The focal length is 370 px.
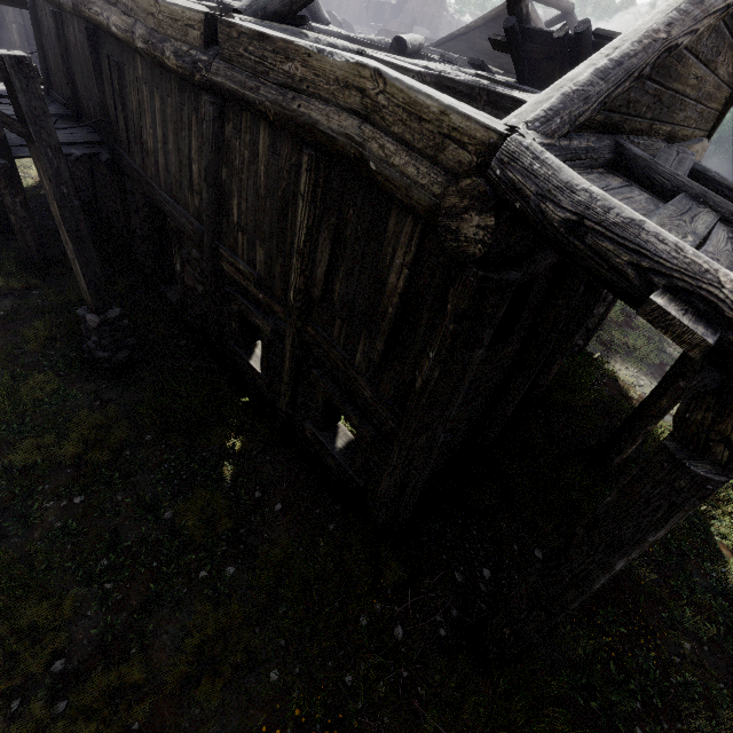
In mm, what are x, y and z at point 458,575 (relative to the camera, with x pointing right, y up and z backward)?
(1372, -3110, -5453)

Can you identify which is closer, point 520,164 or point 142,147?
point 520,164

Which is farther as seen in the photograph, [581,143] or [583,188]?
[581,143]

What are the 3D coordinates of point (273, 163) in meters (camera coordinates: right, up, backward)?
(-1.18, 2.57, -4.63)

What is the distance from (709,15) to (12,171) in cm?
1107

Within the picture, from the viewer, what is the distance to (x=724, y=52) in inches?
178

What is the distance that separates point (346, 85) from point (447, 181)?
1.53 meters

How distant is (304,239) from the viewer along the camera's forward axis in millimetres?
4516

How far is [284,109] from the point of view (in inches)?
159

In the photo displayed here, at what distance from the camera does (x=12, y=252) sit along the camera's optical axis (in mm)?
9453

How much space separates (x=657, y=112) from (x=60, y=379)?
991 cm

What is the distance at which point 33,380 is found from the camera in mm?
6547

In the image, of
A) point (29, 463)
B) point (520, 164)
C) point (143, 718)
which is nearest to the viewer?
point (520, 164)

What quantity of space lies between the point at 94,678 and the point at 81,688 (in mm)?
120

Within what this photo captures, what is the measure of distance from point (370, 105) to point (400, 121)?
0.42 m

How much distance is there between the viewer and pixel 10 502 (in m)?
5.15

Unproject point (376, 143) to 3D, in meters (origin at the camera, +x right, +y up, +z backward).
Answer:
(0.09, 2.06, -3.39)

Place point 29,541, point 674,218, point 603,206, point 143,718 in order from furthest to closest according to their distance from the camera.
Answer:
point 29,541
point 143,718
point 674,218
point 603,206

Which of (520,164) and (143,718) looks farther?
(143,718)

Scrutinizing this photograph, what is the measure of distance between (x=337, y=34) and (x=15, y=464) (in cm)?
1271

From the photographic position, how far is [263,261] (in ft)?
18.3

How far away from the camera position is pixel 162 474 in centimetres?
577

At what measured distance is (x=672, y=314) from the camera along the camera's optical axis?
206cm
